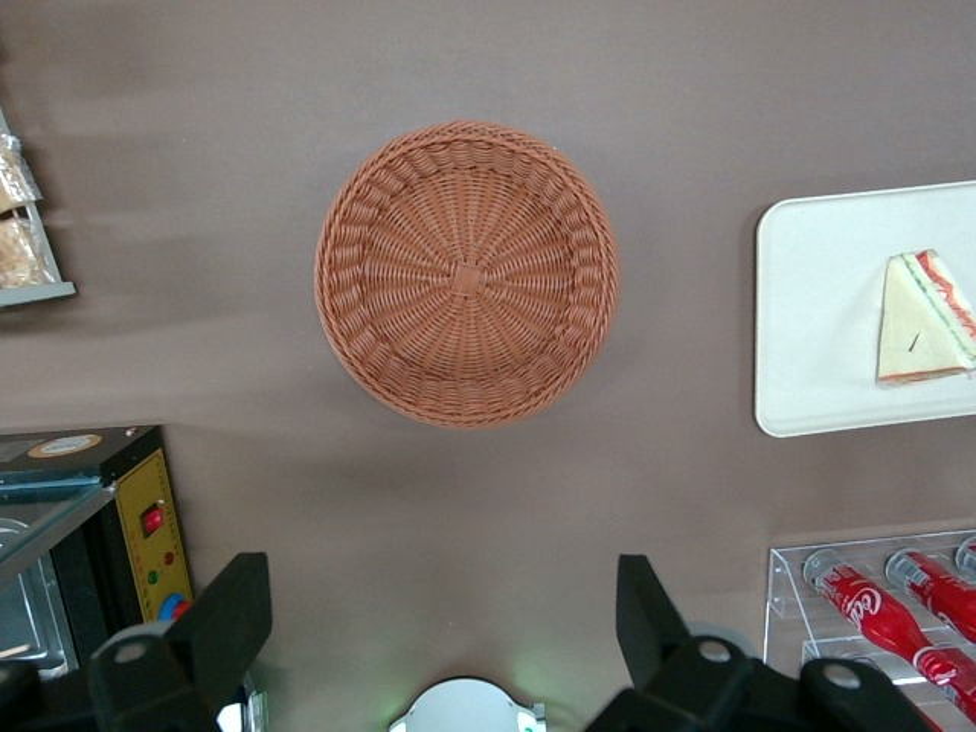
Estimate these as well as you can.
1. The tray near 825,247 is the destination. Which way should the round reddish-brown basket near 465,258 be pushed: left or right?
Right
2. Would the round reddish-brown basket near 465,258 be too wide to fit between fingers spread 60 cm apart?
No
